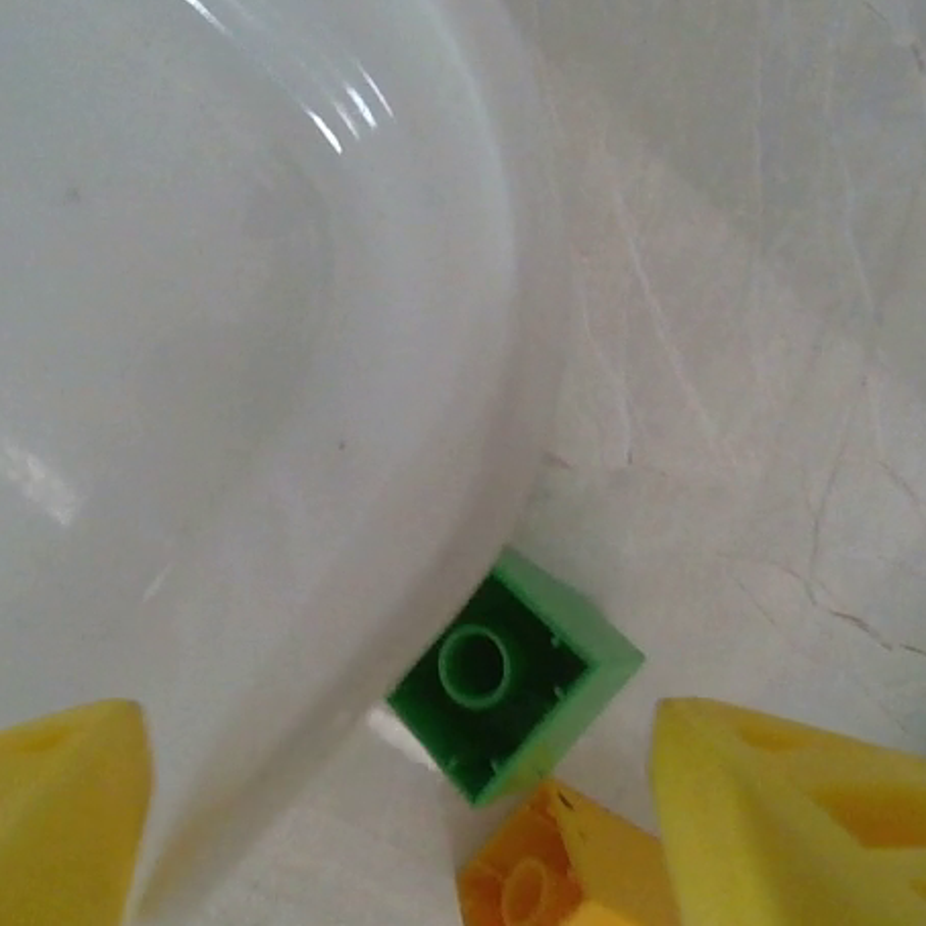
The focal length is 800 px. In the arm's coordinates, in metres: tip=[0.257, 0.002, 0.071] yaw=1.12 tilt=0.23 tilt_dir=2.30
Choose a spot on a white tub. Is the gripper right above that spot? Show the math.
White tub: at (58, 355)
Where the gripper would land: (368, 557)
Gap right in the picture ≈ -0.052 m
Gap up in the picture ≈ 0.038 m
Picture right, in the arm's axes = (cos(yaw), sin(yaw)) = (cos(1.12), sin(1.12)) = (0.436, 0.900)
Picture up, in the arm's axes = (-sin(yaw), cos(yaw)) = (-0.900, 0.436)
Move = gap right × picture right + gap up × picture up = -0.052 × (0.436, 0.900) + 0.038 × (-0.900, 0.436) = (-0.057, -0.030) m
Target = tip + move = (0.257, 0.002) + (-0.057, -0.030) = (0.200, -0.028) m
Distance to move = √((-0.057)² + (-0.030)²) = 0.064 m
Lined up (within 0.02 m)? 0.064 ≥ 0.02, so no
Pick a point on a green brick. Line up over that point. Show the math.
Green brick: at (517, 672)
Where the gripper would land: (368, 557)
Gap right in the picture ≈ 0.023 m
Gap up in the picture ≈ -0.011 m
Picture right, in the arm's axes = (cos(yaw), sin(yaw)) = (cos(1.12), sin(1.12)) = (0.436, 0.900)
Picture up, in the arm's axes = (-sin(yaw), cos(yaw)) = (-0.900, 0.436)
Move = gap right × picture right + gap up × picture up = 0.023 × (0.436, 0.900) + (-0.011) × (-0.900, 0.436) = (0.020, 0.016) m
Target = tip + move = (0.257, 0.002) + (0.020, 0.016) = (0.277, 0.018) m
Distance to move = √(0.020² + 0.016²) = 0.026 m
Already lined up (within 0.02 m)? 0.026 ≥ 0.02, so no
